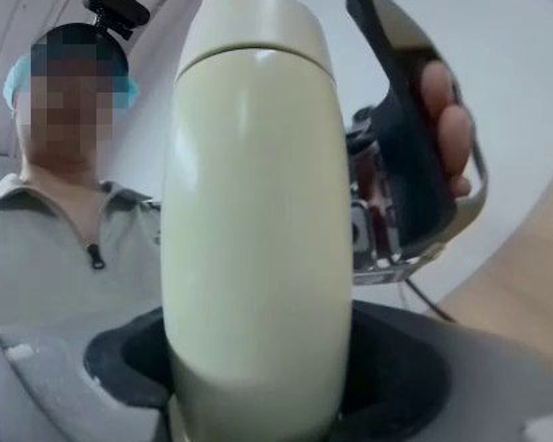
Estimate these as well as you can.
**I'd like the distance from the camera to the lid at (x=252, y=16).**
About 0.054m

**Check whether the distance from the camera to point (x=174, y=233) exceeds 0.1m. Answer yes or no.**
No

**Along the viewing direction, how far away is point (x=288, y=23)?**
About 0.057m

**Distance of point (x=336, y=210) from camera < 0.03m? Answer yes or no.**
No

